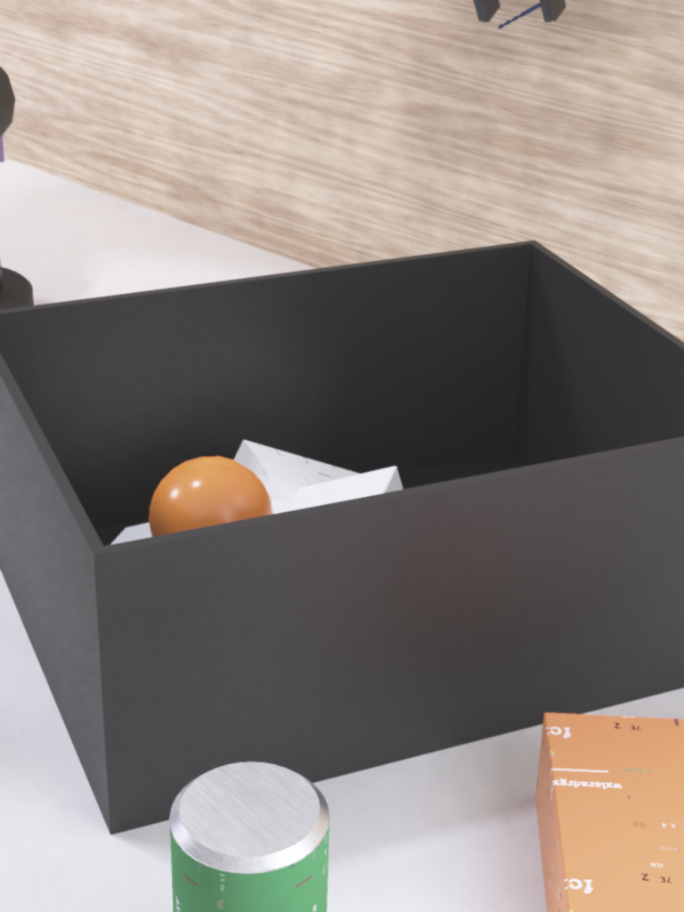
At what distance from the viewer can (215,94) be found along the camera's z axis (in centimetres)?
151.1

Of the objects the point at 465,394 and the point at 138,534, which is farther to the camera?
the point at 465,394

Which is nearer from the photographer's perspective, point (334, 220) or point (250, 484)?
point (250, 484)

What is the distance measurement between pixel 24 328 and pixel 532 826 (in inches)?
17.16

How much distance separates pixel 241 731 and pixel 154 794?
5.5 cm

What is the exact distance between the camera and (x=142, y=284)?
1454 millimetres

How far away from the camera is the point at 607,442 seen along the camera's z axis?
1.040 meters

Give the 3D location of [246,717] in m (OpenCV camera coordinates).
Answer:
(-0.049, 0.135, 0.797)

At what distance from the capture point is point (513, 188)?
1.309m

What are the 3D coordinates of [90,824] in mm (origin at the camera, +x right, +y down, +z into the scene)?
(-131, 192, 804)

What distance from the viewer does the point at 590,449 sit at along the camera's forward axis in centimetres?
106.3

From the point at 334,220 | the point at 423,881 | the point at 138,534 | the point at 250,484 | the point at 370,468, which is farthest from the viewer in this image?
the point at 334,220

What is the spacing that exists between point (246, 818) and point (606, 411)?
0.489 m

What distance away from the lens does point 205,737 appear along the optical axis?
0.793 m

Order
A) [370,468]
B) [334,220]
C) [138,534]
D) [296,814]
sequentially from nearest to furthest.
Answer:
[296,814], [138,534], [370,468], [334,220]

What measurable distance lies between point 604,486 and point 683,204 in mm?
455

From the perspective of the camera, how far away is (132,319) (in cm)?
99.7

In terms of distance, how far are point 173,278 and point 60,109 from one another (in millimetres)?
330

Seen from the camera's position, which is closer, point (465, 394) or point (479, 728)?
point (479, 728)

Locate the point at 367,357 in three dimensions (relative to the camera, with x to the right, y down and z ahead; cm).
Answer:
(1.8, -6.9, 108.1)

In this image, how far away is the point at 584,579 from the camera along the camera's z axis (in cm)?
84.8

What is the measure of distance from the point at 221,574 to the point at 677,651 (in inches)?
11.92

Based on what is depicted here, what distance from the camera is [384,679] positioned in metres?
0.823
